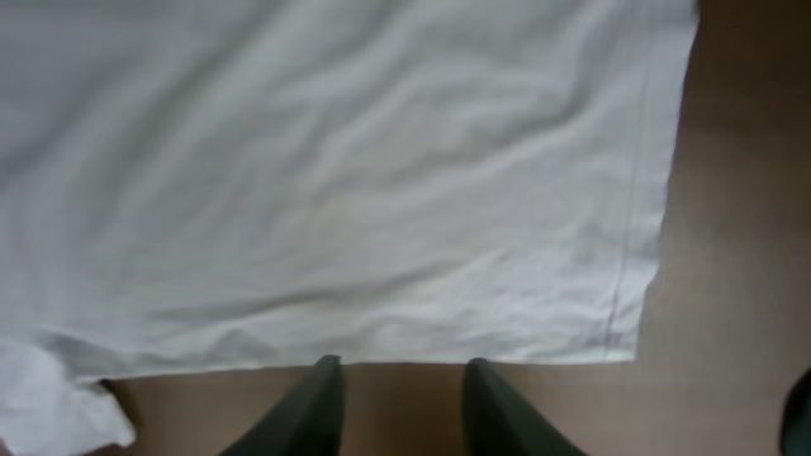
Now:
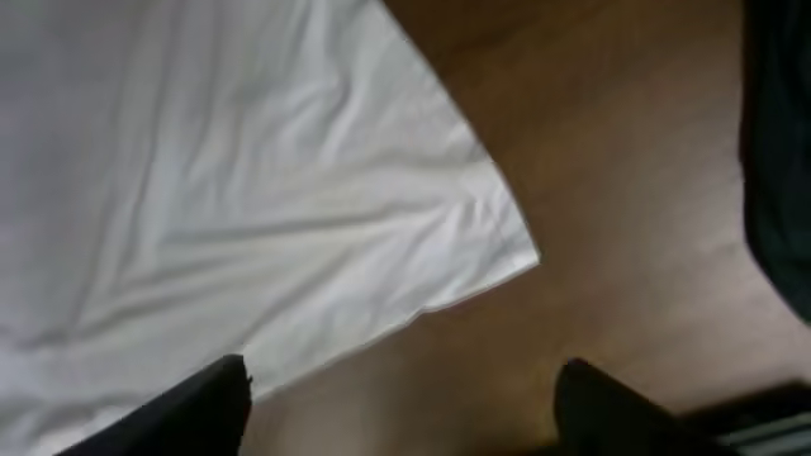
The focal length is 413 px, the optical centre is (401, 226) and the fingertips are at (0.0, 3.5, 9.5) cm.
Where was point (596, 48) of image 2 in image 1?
out of view
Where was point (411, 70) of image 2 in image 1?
[656, 131]
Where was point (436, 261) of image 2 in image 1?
[527, 321]
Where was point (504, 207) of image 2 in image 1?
[632, 304]
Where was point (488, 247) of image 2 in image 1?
[589, 332]
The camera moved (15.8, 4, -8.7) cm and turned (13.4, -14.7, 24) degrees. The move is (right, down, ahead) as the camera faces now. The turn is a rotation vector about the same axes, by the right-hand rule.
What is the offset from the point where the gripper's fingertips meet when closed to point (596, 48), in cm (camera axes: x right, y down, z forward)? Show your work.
Match in image 1: out of view, so can't triangulate
Depth by eye ≈ 25.3 cm
Right of the camera ≈ 12.1 cm
Down from the camera ≈ -11.0 cm
From the fingertips = (right, down, depth) - fingertips = (12.1, -11.0, 25.3) - (0.0, 3.5, 9.5) = (12.1, -14.5, 15.8) cm
Between the fingers? no
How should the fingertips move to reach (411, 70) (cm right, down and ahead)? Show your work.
Match in image 1: (656, 131)
Lens distortion: small
With the camera's turn undone = (656, 131) rotated by (-13.4, 14.7, -24) degrees = (752, 87)
Parallax in x = 752 - 411 = 341 px
Pixels from centre = 752 - 401 = 351 px
Depth = (focal length × move right - pixels from centre × move ahead) / parallax = (413 × 15.8 - 351 × (-8.7)) / 341 = (6525.4 - (-3053.7)) / 341 = 9579.1 / 341 = 28.1 cm
Right of the camera = (x - centre x) × depth / focal length = (411 - 401) × 28.1 / 413 = 0.7 cm
Down from the camera = (y - centre y) × depth / focal length = (70 - 226) × 28.1 / 413 = -10.6 cm
From the fingertips = (right, down, depth) - fingertips = (0.7, -10.6, 28.1) - (0.0, 3.5, 9.5) = (0.7, -14.1, 18.6) cm
Between the fingers? no
